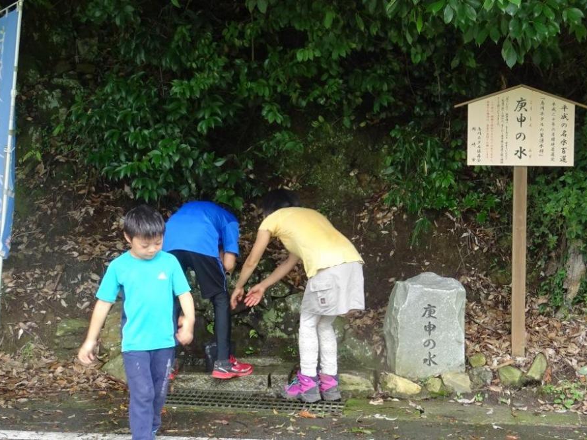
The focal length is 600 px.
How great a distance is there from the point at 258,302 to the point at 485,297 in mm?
2457

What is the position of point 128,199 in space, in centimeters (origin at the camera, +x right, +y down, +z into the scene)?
(-205, -25, 746)

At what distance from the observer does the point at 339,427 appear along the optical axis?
4.54 m

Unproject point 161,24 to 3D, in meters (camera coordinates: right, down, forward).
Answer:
(-1.41, -2.09, 6.43)

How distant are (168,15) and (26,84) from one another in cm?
270

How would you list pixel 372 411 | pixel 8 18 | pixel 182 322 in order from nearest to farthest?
pixel 182 322
pixel 372 411
pixel 8 18

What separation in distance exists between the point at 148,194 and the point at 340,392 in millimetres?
2859

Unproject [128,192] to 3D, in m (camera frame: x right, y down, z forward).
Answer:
(-2.04, -0.33, 7.43)

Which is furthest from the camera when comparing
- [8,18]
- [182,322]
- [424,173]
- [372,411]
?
[424,173]

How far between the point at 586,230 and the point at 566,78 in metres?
1.87

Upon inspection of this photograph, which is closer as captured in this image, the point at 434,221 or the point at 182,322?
the point at 182,322

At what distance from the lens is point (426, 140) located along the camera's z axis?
6954 millimetres

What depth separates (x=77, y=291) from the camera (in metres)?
6.40

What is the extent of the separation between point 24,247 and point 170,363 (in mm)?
3709

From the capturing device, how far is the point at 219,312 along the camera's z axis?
207 inches

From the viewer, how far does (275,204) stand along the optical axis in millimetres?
5199

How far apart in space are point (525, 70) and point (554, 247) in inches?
85.0

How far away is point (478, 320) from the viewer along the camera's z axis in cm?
601

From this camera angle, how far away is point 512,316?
5.41 metres

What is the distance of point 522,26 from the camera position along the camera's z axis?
3971 mm

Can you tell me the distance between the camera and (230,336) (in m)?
5.69

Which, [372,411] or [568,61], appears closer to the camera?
[372,411]

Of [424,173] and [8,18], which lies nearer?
[8,18]
